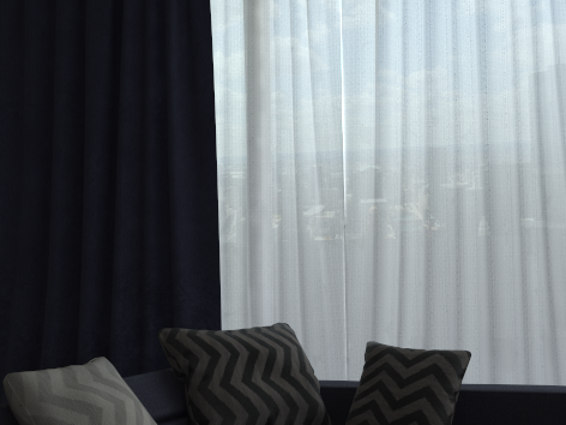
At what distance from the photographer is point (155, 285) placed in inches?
198

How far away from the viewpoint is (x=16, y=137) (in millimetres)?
5389

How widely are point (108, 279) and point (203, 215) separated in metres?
0.60

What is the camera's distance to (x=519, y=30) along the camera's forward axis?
14.5ft

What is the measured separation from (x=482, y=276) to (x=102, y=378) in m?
1.95

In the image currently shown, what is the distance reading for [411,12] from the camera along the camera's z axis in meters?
4.64

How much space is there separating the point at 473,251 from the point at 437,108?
25.0 inches

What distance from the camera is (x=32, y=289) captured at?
5295mm

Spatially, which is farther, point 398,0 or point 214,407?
point 398,0

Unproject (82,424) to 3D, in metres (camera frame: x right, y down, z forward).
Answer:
(-0.53, 0.56, 2.89)

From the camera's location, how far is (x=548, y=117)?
4.35 m

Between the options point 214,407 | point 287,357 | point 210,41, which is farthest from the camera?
point 210,41

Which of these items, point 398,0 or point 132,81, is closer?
point 398,0

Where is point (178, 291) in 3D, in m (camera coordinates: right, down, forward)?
(-0.48, 0.36, 4.94)

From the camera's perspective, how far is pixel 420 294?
181 inches

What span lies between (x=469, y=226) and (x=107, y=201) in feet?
5.82

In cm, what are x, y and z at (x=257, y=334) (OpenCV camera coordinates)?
(-9, 45, 395)

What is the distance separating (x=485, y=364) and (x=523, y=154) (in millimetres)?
899

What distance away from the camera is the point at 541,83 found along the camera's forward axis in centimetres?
433

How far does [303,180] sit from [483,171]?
0.83 m

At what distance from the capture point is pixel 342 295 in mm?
4705

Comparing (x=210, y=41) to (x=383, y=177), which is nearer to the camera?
(x=383, y=177)

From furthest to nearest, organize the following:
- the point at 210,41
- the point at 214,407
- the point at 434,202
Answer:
the point at 210,41, the point at 434,202, the point at 214,407
